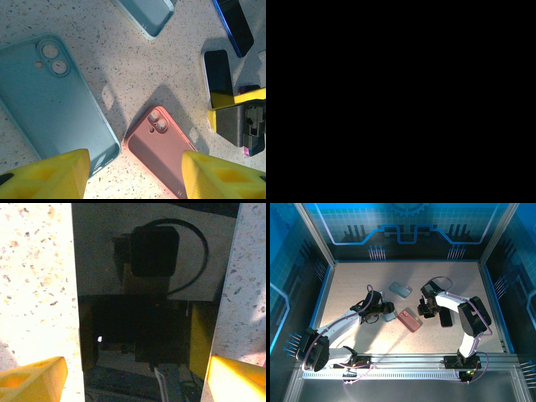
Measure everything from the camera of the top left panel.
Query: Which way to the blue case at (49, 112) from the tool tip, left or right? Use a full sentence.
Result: In this image, the blue case at (49, 112) sits on the gripper's left.
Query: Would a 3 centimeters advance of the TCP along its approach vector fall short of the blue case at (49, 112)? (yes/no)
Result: yes
